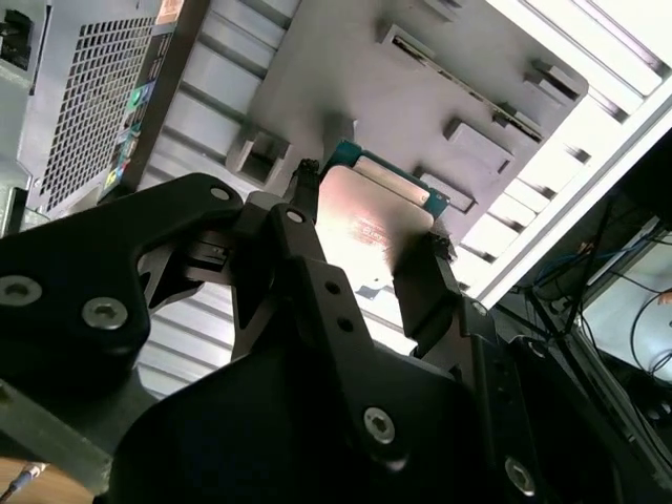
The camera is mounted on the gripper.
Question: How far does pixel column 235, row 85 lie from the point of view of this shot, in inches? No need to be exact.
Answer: Around 13 in.

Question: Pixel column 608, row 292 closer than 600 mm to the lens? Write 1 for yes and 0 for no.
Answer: 0

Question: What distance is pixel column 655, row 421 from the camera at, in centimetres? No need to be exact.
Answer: Depth: 172 cm.

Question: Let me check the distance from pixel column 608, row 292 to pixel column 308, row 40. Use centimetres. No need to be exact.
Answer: 135 cm

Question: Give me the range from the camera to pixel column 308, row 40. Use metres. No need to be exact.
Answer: Roughly 0.30 m.

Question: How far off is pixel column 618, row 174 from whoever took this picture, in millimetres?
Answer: Pixel column 618, row 174 sits about 358 mm away.

